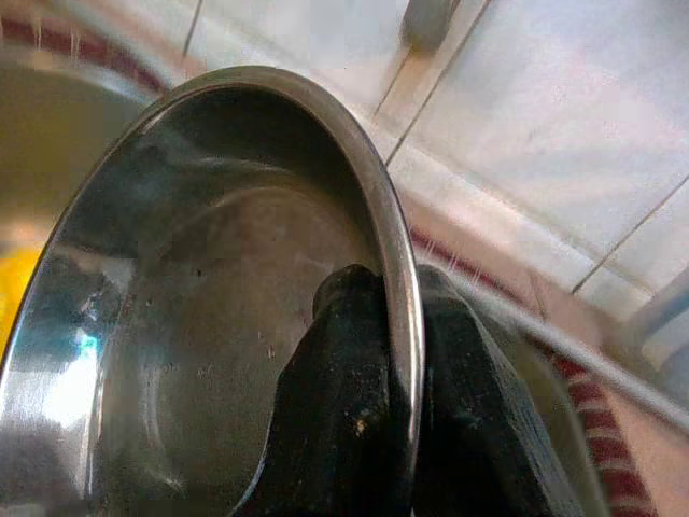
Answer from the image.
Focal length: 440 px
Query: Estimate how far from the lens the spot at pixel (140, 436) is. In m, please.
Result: 0.153 m
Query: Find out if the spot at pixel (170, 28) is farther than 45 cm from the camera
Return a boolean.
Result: False
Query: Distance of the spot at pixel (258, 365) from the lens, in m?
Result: 0.130 m
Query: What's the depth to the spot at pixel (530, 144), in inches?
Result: 13.3 in
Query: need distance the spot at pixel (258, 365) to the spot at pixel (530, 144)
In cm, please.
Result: 29.6 cm
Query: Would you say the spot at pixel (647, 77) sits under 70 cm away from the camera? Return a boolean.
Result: True
